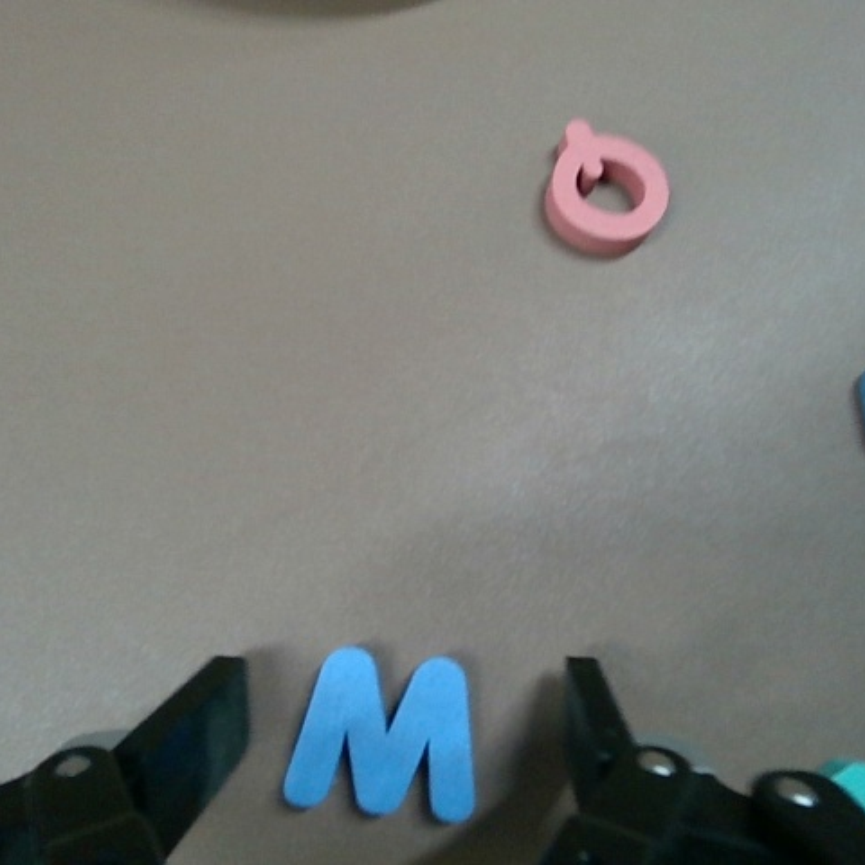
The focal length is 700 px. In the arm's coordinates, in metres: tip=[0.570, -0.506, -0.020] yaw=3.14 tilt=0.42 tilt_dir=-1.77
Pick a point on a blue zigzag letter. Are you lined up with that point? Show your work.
Blue zigzag letter: at (345, 712)
Spot straight below the gripper: (405, 704)
Error right in the image ≈ -0.013 m
Error up in the image ≈ -0.001 m
Image right, in the arm's axes = (cos(yaw), sin(yaw)) = (cos(3.14), sin(3.14)) = (-1.000, 0.002)
Image up, in the arm's axes = (-sin(yaw), cos(yaw)) = (-0.002, -1.000)
Move = error right · image right + error up · image up = -0.013 · (-1.000, 0.002) + (-0.001) · (-0.002, -1.000) = (0.013, 0.001) m
Goal = tip + move = (0.570, -0.506) + (0.013, 0.001) = (0.583, -0.505) m
Distance to move = √(0.013² + 0.001²) = 0.013 m
Lined up (within 0.02 m)? 0.013 < 0.02, so yes
